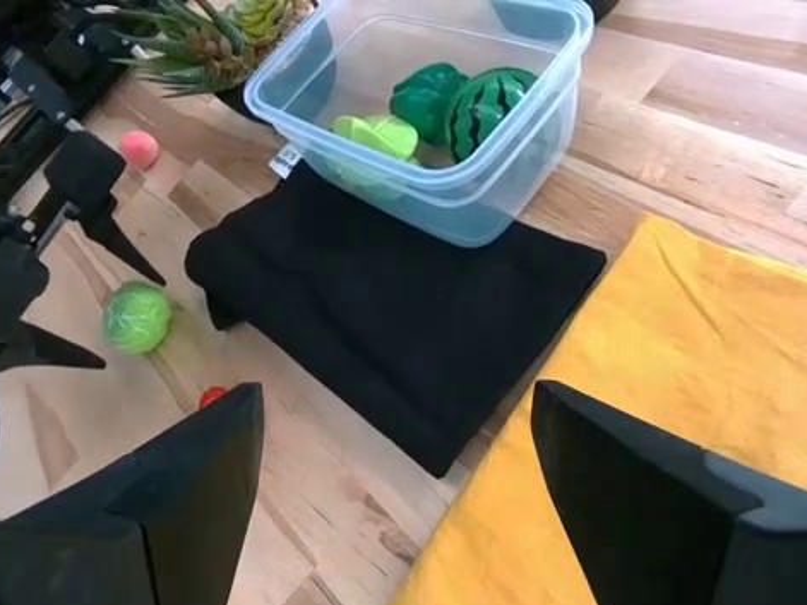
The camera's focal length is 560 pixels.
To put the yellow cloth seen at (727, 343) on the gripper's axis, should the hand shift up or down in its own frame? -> Down
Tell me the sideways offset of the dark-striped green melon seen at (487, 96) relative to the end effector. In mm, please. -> Right by 59 millimetres
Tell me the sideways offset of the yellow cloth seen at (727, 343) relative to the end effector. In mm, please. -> Right by 154 millimetres
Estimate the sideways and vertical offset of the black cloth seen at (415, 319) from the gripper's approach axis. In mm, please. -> Right by 24 millimetres / down by 59 millimetres
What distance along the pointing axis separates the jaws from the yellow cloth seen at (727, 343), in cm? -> 12.6 centimetres
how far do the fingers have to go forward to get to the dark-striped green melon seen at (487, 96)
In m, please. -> 0.213 metres
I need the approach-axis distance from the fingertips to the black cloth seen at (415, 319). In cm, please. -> 19.4 centimetres
